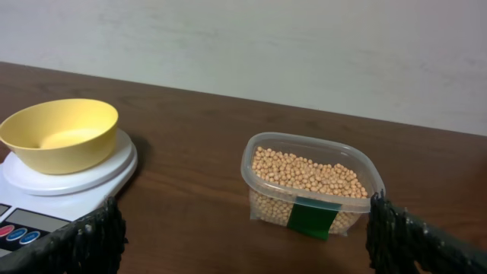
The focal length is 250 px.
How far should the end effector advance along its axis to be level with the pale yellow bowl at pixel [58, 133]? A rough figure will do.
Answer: 21 cm
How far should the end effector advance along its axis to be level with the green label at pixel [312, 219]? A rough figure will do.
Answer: 13 cm
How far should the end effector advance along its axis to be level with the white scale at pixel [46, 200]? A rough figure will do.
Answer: 13 cm
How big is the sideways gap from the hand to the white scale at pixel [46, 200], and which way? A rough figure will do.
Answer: 21 cm left
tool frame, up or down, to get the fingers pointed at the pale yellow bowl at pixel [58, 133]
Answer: down
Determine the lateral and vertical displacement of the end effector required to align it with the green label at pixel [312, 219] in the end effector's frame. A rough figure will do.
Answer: 8 cm right and 12 cm down
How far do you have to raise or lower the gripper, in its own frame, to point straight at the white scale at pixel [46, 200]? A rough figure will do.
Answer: 10 cm down
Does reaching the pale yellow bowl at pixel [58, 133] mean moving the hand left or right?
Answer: left
